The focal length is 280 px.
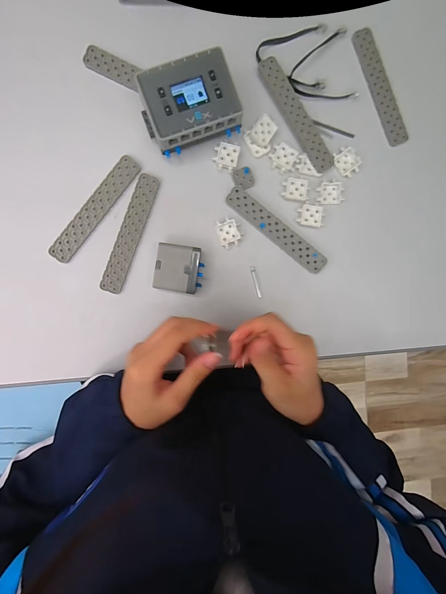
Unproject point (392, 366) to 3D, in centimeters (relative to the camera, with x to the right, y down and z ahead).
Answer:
(61.6, 25.2, 100.4)

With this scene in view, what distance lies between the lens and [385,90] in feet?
1.163

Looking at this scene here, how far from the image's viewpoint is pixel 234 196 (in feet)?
1.122

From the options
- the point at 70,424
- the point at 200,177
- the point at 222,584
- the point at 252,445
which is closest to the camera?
the point at 222,584

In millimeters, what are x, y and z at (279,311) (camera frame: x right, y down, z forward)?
(74, 19, 360)

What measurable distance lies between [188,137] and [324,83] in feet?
0.624

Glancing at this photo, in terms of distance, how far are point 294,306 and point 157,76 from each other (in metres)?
0.303

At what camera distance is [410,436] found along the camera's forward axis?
3.490 ft

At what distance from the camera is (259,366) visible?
0.243 m

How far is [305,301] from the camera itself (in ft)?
1.211

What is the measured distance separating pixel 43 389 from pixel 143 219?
550 millimetres

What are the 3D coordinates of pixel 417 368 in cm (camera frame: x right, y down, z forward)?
(71.7, 26.2, 101.5)

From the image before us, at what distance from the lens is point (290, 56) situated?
33.8 centimetres

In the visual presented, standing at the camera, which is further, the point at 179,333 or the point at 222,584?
the point at 179,333

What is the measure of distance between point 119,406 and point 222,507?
14.6 centimetres

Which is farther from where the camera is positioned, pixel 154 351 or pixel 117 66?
pixel 117 66

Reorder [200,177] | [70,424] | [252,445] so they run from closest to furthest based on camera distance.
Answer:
[252,445], [70,424], [200,177]

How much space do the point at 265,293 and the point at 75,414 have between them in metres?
0.262

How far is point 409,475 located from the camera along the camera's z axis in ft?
3.584

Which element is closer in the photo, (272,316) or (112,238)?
(272,316)

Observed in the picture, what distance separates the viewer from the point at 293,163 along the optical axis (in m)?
0.348

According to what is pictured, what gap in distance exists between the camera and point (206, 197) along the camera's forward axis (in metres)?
0.347

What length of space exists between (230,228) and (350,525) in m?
0.301
